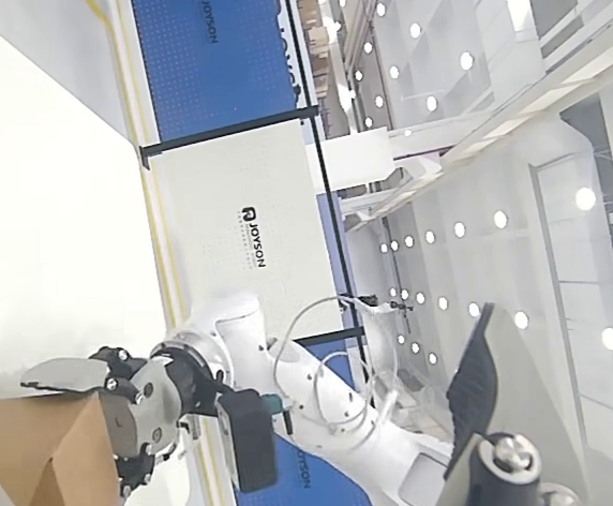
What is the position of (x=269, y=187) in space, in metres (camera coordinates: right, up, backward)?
(-0.226, 0.398, -3.149)

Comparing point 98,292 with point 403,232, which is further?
point 403,232

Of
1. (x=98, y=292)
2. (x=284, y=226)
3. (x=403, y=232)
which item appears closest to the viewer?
(x=98, y=292)

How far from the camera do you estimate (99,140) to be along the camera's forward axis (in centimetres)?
66.5

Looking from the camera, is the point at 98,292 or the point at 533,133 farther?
the point at 533,133

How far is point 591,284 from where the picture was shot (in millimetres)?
5450

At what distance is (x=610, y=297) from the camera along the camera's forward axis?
5278mm

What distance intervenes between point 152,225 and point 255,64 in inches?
46.15

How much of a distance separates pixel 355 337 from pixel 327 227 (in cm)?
69.7

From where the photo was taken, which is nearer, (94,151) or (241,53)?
(94,151)

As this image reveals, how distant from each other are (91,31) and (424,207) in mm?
5373

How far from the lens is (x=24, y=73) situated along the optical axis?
46.9 centimetres

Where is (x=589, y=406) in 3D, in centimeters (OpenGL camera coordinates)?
(299.4, -162.9, -569.1)

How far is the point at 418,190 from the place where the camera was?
742.5 centimetres

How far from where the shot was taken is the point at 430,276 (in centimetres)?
728.7

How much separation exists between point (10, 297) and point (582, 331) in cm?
614.9

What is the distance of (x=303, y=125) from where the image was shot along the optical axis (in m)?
3.160

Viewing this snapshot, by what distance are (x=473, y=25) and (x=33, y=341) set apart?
618.4 centimetres

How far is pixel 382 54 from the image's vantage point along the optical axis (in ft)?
22.486

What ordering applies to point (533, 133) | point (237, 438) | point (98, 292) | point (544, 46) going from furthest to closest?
point (533, 133) > point (544, 46) > point (98, 292) > point (237, 438)

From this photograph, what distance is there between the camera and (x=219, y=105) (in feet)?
10.385

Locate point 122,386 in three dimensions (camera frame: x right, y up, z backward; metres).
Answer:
(-0.131, -0.095, -0.349)

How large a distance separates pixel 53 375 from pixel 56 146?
29.1cm
